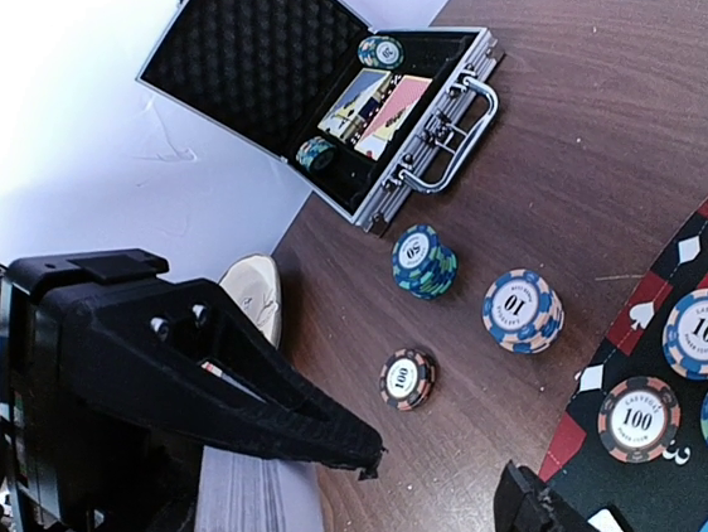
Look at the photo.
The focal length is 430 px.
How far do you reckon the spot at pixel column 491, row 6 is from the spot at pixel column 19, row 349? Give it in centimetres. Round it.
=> 47 centimetres
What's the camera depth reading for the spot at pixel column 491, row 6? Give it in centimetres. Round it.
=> 37 centimetres
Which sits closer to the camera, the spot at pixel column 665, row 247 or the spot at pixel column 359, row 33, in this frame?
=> the spot at pixel column 665, row 247
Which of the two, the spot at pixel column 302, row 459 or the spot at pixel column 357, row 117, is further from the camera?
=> the spot at pixel column 357, row 117
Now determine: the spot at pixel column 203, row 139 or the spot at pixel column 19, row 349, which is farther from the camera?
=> the spot at pixel column 203, row 139
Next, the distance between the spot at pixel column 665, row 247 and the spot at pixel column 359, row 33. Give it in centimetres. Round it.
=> 43 centimetres
